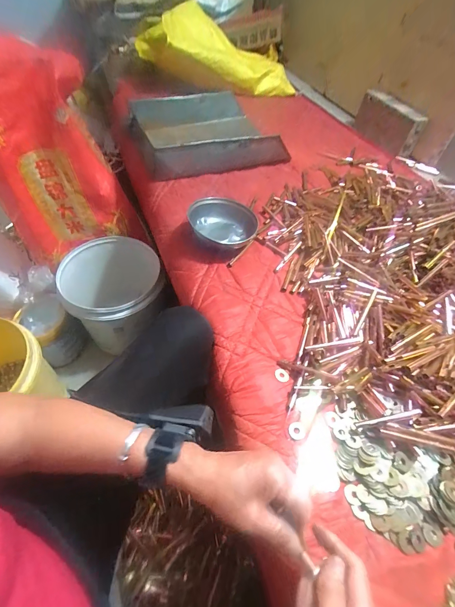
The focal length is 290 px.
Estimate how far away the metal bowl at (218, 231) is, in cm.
60.1
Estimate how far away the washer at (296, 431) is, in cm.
40.1
